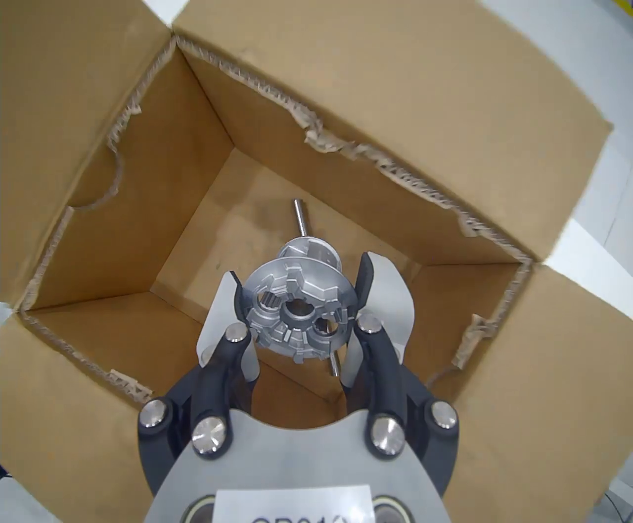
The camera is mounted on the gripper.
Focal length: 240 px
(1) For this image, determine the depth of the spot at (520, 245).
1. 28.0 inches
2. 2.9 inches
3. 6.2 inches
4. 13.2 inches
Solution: 3. 6.2 inches
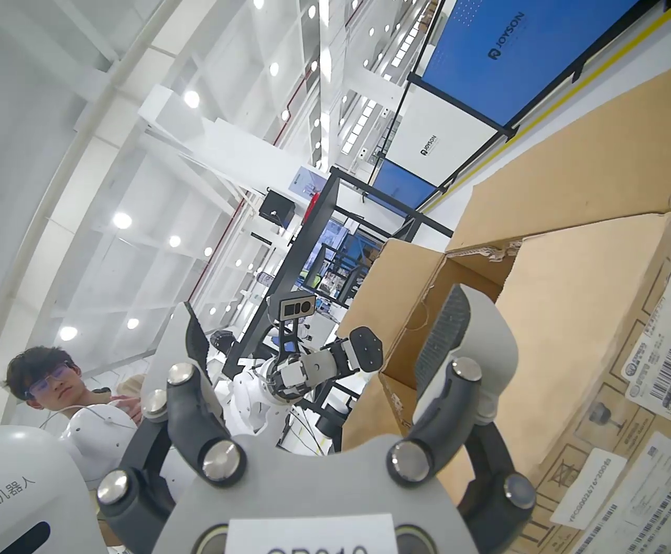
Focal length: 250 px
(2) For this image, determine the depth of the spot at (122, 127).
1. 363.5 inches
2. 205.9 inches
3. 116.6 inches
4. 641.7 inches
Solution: 3. 116.6 inches
